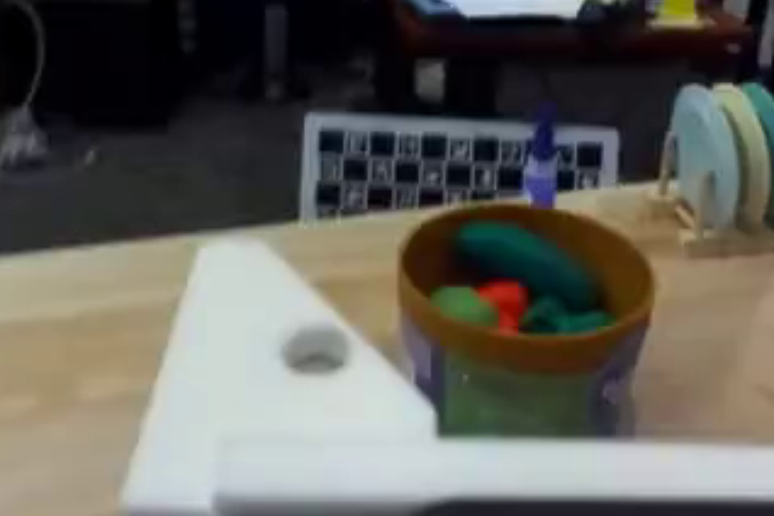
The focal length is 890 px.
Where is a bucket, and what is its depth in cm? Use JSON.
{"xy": [514, 385], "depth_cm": 43.0}
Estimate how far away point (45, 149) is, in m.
2.952
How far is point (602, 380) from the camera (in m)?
0.439
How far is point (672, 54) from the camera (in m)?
1.693
